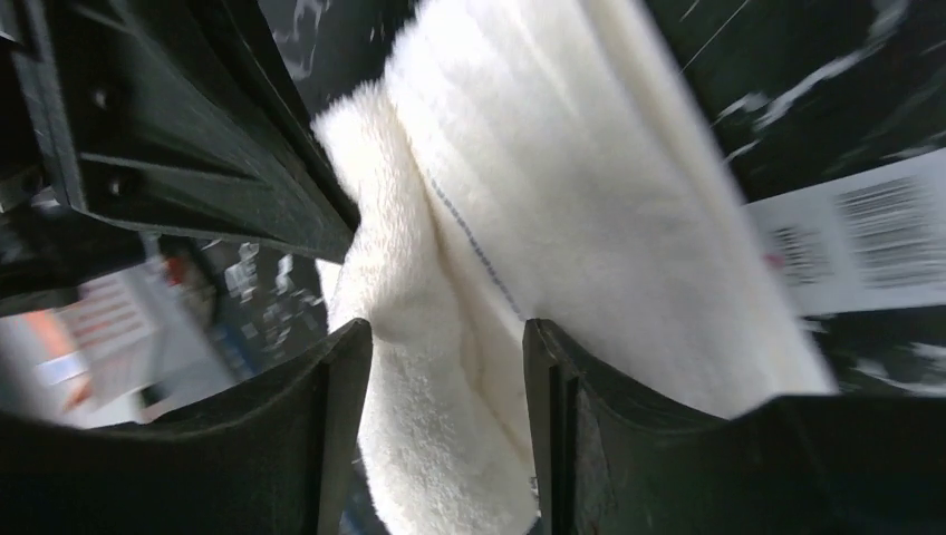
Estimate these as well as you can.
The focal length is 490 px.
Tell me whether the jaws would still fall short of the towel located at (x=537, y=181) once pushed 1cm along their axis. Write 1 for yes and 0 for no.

1

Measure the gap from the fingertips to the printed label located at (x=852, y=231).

roughly 10.4cm

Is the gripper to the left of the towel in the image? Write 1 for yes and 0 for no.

1

